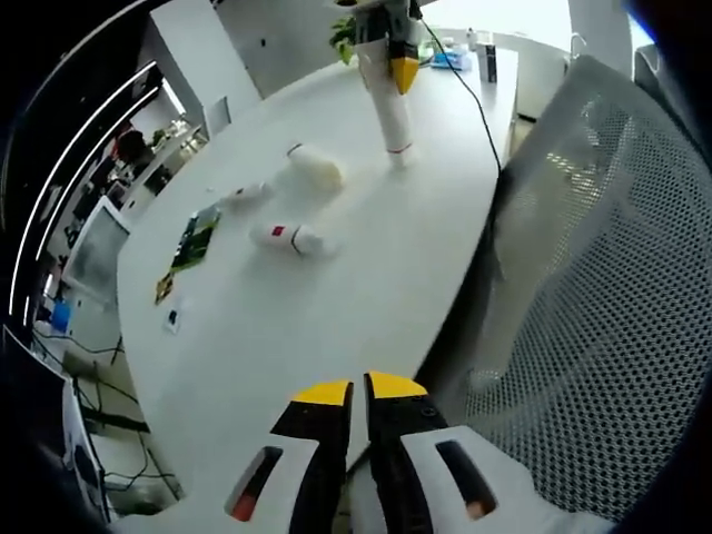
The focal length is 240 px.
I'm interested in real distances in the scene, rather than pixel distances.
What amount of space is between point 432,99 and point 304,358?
0.570 meters

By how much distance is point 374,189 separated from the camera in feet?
0.998

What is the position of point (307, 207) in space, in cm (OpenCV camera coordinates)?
(-7.5, -8.4, 32.2)

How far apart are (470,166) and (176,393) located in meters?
0.533

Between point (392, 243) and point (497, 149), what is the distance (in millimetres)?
244

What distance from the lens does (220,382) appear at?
0.219 metres

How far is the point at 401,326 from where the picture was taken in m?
0.205

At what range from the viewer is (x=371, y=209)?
287 mm

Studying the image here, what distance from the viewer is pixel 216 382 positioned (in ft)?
0.722

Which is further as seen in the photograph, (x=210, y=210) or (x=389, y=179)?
(x=210, y=210)

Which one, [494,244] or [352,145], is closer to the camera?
[494,244]

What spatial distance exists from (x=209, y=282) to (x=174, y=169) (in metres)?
4.567

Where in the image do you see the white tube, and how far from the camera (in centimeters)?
(392, 110), 23.7 centimeters

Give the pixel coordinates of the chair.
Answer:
[601, 279]

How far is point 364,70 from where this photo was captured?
199 millimetres

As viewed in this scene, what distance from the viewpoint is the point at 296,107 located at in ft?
2.088

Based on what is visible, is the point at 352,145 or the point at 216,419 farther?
the point at 352,145

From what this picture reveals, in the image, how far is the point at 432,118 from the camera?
1.243ft

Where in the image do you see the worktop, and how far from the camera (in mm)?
(277, 345), 227 mm

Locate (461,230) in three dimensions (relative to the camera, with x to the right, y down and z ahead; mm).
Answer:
(109, -39, 238)
